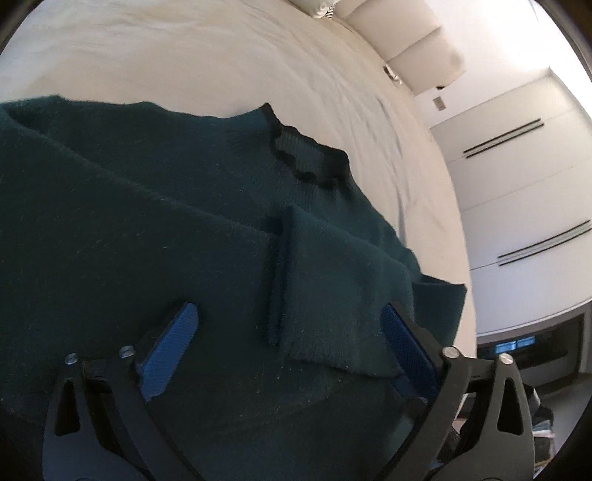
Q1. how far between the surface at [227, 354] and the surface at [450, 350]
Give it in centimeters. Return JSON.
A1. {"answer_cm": 10.4}

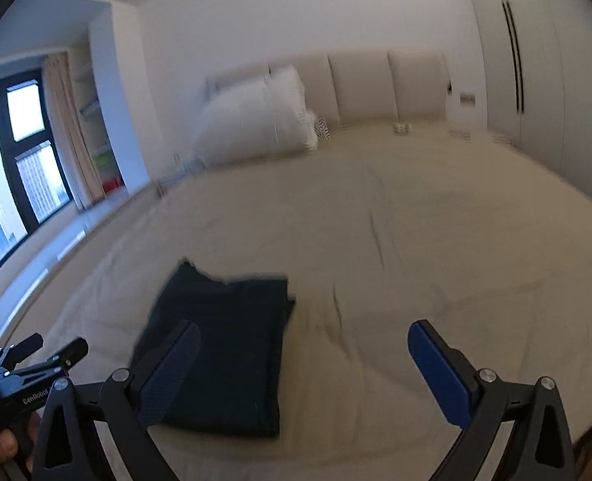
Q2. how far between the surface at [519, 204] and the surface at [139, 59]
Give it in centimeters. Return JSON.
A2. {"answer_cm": 285.9}

